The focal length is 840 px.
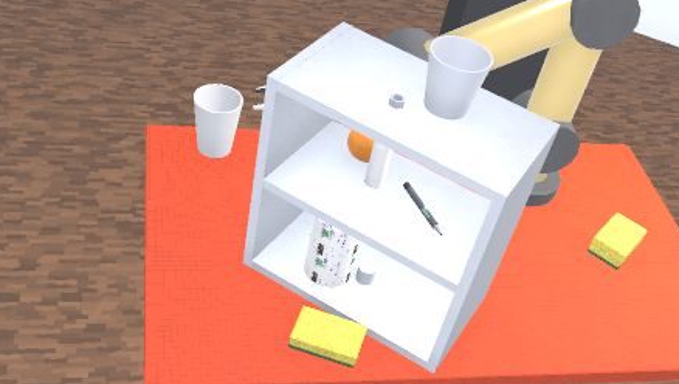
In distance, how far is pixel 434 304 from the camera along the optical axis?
126.7 cm

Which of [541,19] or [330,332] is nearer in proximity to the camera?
[330,332]

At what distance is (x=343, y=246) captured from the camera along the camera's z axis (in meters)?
1.192

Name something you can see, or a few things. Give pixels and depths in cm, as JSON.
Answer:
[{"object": "sponge", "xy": [616, 240], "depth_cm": 141.7}, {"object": "cup", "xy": [216, 124], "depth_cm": 139.8}]

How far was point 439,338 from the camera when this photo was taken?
3.748 feet

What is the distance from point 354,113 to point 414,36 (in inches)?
13.84

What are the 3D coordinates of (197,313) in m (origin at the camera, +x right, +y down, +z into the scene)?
(-0.202, 0.174, 1.197)

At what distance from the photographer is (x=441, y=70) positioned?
1.010 meters

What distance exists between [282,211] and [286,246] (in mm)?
58

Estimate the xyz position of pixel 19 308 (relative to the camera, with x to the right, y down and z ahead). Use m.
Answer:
(-0.827, 0.303, 2.177)

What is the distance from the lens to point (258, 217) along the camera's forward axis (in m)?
1.212

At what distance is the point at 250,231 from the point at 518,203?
0.393 metres

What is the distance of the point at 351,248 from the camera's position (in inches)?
47.34

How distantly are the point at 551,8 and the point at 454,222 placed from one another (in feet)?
1.230

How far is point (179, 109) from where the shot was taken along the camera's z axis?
2.916m

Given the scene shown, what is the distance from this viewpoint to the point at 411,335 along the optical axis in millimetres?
1213
